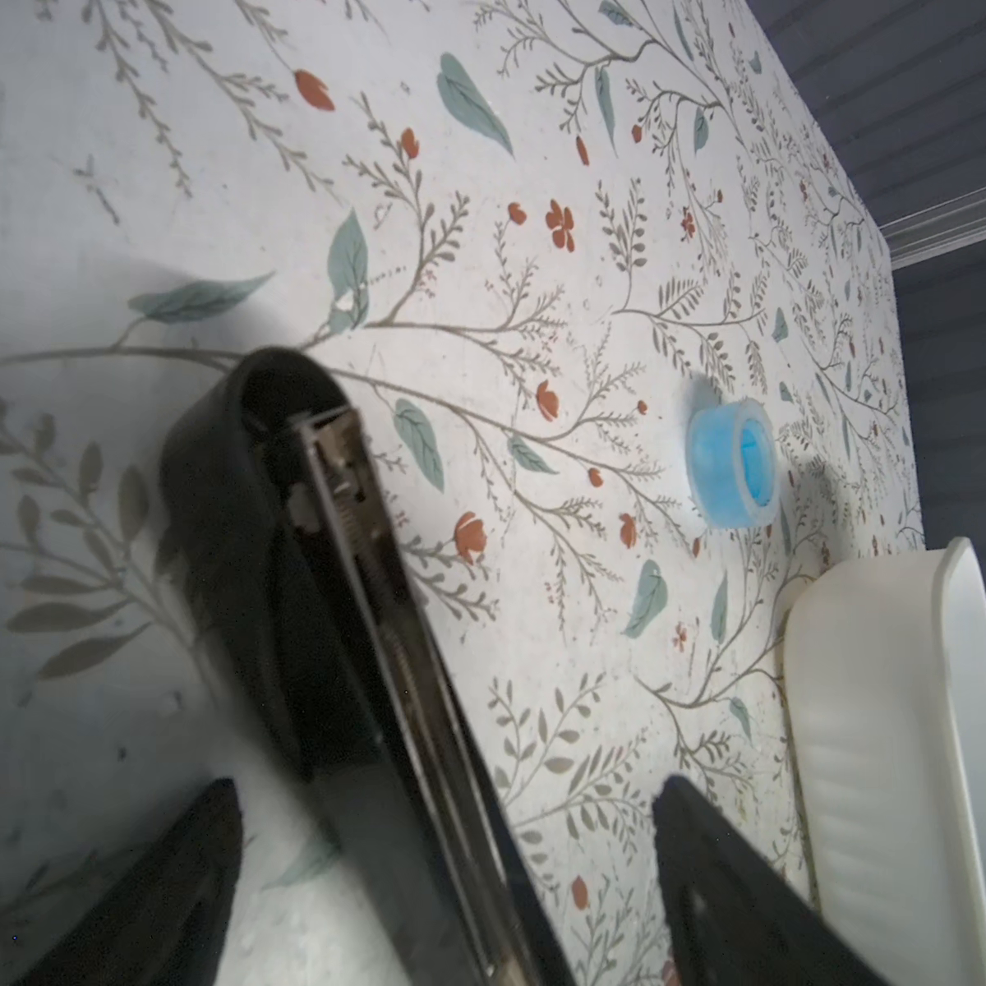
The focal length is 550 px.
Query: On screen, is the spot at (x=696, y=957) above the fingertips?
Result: no
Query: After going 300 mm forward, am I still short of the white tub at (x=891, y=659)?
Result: no
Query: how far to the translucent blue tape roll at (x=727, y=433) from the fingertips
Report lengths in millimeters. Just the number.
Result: 186
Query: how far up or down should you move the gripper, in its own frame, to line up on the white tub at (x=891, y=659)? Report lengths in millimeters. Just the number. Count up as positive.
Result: -74
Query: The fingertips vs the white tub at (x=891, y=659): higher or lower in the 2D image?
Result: lower
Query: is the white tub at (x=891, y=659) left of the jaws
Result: no
